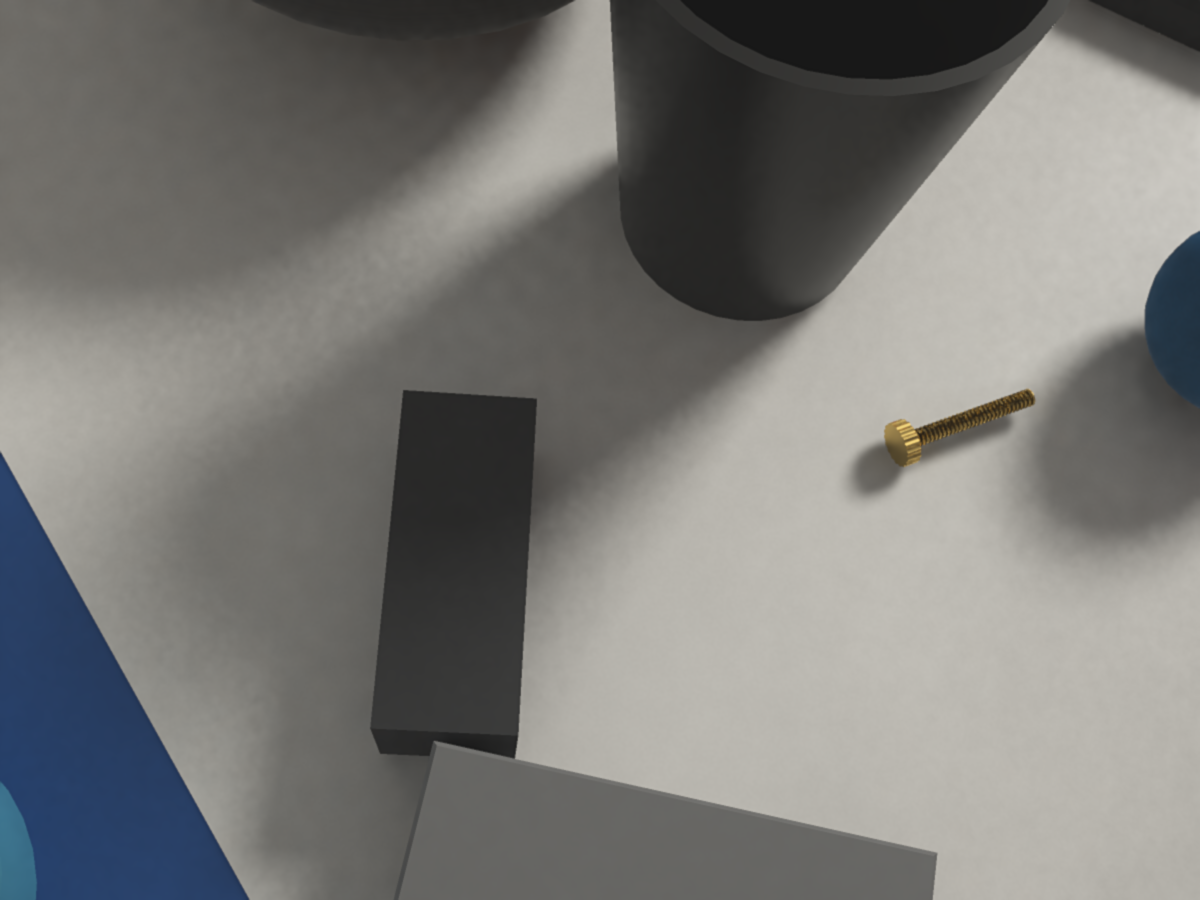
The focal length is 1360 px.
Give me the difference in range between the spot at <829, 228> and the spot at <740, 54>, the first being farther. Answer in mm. The spot at <829, 228> is more remote from the camera than the spot at <740, 54> by 46 mm.
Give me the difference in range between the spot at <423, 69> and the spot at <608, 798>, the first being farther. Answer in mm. The spot at <423, 69> is more remote from the camera than the spot at <608, 798> by 87 mm.
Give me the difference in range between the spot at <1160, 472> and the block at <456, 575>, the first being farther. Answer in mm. The spot at <1160, 472> is more remote from the camera than the block at <456, 575> by 48 mm.
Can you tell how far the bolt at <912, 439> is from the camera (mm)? The bolt at <912, 439> lies at roughly 277 mm from the camera.
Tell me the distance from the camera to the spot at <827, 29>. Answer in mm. Seen from the camera, the spot at <827, 29> lies at a depth of 285 mm.
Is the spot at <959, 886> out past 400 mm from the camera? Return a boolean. False
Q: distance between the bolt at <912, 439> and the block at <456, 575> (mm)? The Euclidean distance from the bolt at <912, 439> to the block at <456, 575> measures 99 mm.
